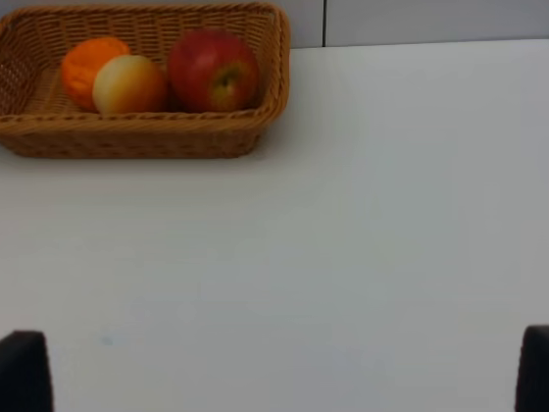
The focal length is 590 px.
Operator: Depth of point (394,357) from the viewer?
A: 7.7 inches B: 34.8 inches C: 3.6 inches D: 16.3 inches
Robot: D
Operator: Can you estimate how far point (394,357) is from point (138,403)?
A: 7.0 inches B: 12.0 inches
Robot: A
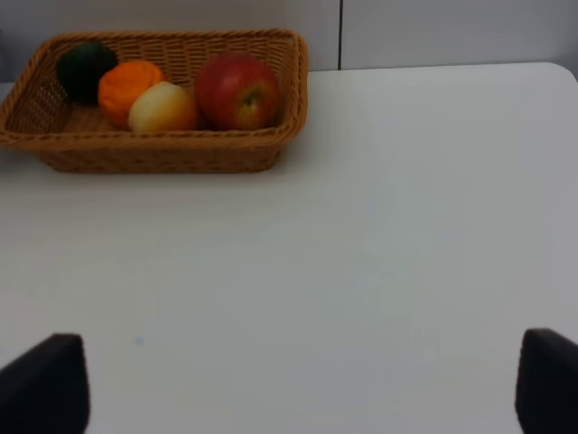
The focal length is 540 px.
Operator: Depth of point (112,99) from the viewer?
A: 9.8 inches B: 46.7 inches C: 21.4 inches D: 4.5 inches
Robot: C
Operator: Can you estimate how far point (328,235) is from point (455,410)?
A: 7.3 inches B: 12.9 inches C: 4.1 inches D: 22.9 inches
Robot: A
